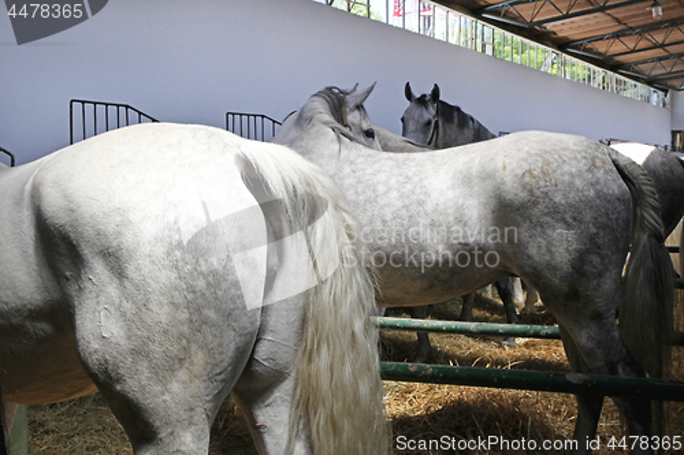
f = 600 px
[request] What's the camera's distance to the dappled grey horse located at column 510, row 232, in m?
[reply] 2.576 meters
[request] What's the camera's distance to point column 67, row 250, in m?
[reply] 1.497 meters
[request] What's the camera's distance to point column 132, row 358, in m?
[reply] 1.478 meters
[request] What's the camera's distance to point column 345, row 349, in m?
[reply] 1.660 meters
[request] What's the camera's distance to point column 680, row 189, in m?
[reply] 3.765 meters
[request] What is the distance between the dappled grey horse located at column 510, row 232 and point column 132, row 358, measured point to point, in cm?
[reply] 168.4 centimeters
